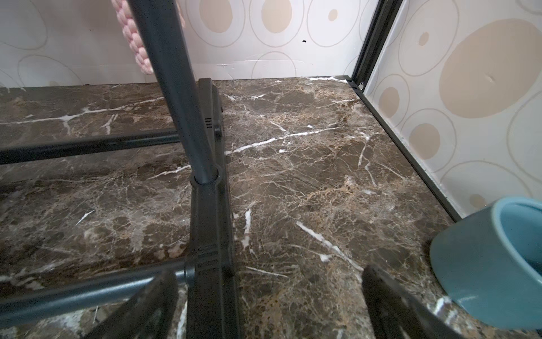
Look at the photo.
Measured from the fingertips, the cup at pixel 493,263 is 0.163 m away.
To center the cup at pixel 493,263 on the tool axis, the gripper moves 0.158 m to the right and 0.029 m down.
